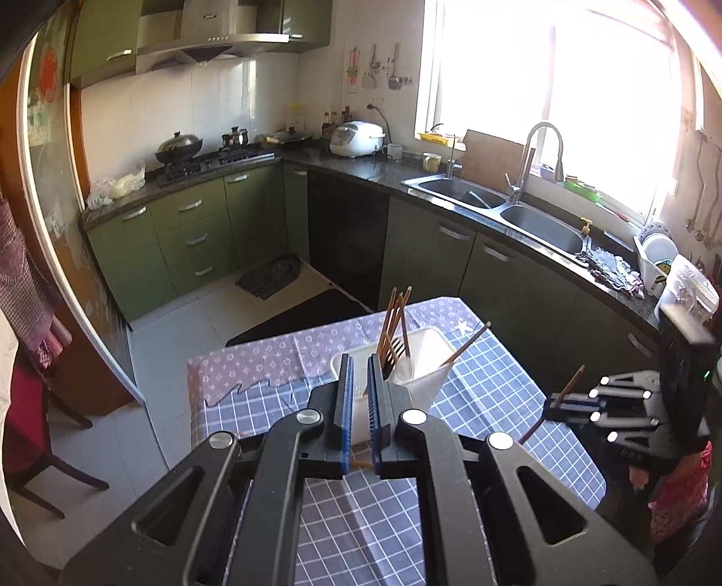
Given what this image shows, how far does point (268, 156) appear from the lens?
151.8 centimetres

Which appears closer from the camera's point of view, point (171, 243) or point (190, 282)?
point (171, 243)

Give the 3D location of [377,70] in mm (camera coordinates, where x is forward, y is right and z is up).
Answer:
(1341, 119, 1441)

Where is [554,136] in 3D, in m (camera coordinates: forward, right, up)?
(0.930, 0.952, 0.773)

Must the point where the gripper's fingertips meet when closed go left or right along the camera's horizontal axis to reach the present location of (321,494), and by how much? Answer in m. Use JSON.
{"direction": "left", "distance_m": 0.050}

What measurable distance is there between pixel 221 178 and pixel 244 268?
664mm

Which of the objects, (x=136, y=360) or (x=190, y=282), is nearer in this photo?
(x=136, y=360)

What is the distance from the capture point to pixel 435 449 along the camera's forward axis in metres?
0.07

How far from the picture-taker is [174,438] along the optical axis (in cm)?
92.0

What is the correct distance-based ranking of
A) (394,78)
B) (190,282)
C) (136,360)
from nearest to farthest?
(136,360) < (394,78) < (190,282)

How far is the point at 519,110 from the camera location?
100.5 centimetres

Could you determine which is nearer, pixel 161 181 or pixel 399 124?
pixel 161 181

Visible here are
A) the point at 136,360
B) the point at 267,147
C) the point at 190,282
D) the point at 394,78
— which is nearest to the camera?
the point at 136,360

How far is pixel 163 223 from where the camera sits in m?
1.22

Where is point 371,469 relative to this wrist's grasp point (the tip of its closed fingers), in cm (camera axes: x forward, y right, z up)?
(20.5, 1.9, -21.1)

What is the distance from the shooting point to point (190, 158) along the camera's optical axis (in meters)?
1.35

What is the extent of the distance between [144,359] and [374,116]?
2.06 m

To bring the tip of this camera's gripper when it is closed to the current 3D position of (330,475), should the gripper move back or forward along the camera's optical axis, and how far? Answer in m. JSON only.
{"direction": "back", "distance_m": 0.063}

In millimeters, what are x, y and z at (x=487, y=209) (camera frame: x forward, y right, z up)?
(935, 488, 325)

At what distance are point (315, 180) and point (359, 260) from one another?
0.50m

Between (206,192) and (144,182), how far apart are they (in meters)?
0.46

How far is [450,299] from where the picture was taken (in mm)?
640

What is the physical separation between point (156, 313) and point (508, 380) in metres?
1.87

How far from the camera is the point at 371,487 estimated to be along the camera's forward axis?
31.4 cm

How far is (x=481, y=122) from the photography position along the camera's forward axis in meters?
1.19

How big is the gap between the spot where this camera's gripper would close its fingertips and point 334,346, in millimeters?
389

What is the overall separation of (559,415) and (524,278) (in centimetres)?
73.5
